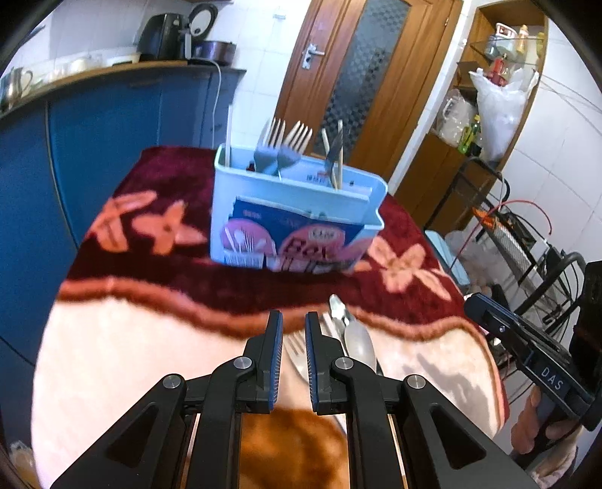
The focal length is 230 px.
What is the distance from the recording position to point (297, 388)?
17.3 centimetres

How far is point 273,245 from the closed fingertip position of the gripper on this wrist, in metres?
0.10

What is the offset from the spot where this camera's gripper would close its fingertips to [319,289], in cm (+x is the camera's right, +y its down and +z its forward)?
(2.6, 0.0, 12.6)

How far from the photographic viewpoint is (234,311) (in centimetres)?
20.7

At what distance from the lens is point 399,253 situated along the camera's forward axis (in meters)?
0.38

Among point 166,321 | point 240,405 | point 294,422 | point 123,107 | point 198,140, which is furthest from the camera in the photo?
point 198,140

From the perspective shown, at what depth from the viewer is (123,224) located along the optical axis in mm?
242

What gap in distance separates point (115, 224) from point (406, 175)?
146.7 cm

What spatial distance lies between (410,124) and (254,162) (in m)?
1.42

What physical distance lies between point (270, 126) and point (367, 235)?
156mm

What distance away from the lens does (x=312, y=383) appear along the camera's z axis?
0.07 m

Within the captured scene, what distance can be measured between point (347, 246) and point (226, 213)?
0.13 m

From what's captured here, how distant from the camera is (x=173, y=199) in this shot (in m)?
0.30

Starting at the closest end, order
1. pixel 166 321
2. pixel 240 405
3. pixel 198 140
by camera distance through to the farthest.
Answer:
1. pixel 240 405
2. pixel 166 321
3. pixel 198 140

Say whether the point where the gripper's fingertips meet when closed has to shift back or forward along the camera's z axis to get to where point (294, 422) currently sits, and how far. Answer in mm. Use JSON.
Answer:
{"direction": "forward", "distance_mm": 20}

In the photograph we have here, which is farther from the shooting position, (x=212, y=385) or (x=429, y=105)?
(x=429, y=105)

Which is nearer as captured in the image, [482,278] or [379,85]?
[482,278]

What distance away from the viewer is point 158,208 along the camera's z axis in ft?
0.90

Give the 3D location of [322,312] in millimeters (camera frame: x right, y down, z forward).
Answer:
(27, 56, 235)

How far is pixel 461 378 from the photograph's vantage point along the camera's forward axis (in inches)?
8.27

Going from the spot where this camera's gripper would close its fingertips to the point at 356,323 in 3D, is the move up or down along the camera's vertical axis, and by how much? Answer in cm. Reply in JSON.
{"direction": "down", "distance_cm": 3.0}

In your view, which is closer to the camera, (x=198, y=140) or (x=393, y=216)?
(x=393, y=216)

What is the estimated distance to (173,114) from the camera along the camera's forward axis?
715mm

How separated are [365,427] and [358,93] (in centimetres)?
151.8

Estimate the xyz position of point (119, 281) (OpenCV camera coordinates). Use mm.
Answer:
(-180, 25, 187)

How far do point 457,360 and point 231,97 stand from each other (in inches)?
62.59

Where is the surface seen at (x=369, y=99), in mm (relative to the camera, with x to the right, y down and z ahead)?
(447, -958, 1121)
